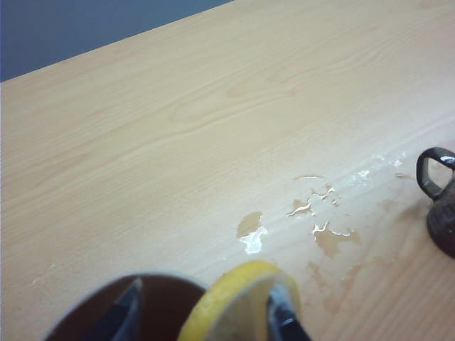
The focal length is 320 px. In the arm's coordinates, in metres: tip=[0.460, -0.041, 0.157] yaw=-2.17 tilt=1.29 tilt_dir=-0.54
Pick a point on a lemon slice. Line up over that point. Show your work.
Lemon slice: pixel (239, 302)
Going straight down, the gripper lands at: (201, 300)
Gap right in the image ≈ 0.011 m
Gap up in the image ≈ -0.001 m
Image right, in the arm's axes = (cos(yaw), sin(yaw)) = (cos(-2.17), sin(-2.17)) = (-0.564, -0.826)
Image up, in the arm's axes = (-sin(yaw), cos(yaw)) = (0.826, -0.564)
Move = gap right × image right + gap up × image up = 0.011 × (-0.564, -0.826) + (-0.001) × (0.826, -0.564) = (-0.007, -0.009) m
New position = tip + move = (0.460, -0.041) + (-0.007, -0.009) = (0.453, -0.050) m
Distance to move = √((-0.007)² + (-0.009)²) = 0.011 m
Lined up to begin with (within 0.02 m)? 0.011 < 0.02, so yes
